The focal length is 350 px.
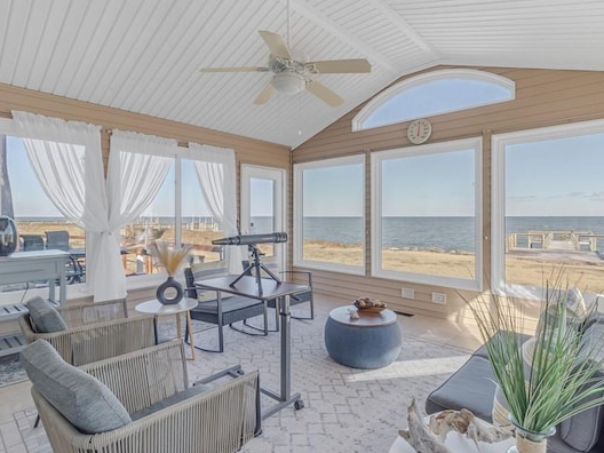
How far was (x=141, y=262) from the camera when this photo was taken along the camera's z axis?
472cm

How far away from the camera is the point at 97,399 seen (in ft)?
4.03

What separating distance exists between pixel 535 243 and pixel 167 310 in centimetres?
407

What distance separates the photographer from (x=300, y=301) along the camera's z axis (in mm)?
4388

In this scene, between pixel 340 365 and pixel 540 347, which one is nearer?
pixel 540 347

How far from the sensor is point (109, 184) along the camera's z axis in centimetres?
429

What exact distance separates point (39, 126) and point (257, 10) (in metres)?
2.61

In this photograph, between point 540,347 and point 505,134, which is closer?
point 540,347

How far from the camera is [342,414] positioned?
8.15 feet

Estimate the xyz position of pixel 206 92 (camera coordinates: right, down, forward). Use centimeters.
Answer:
(-123, -175, 453)

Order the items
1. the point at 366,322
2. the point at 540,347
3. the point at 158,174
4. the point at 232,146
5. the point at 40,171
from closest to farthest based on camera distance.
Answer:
the point at 540,347, the point at 366,322, the point at 40,171, the point at 158,174, the point at 232,146

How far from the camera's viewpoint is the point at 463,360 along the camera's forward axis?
131 inches

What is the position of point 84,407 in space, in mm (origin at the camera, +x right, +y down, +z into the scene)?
(-730, 609, 1200)

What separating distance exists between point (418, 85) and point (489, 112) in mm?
1115

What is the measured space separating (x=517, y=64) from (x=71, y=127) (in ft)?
17.0

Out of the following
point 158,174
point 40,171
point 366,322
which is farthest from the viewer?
point 158,174

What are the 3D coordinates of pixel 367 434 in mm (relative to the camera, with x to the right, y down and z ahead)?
(434, 1357, 2265)

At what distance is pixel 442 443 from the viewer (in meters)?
1.18

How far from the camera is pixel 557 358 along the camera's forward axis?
3.18 ft

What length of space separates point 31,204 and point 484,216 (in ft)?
17.3

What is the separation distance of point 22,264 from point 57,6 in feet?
7.58

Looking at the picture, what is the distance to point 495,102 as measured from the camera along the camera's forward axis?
4.19 meters

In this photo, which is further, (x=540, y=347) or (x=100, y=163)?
(x=100, y=163)
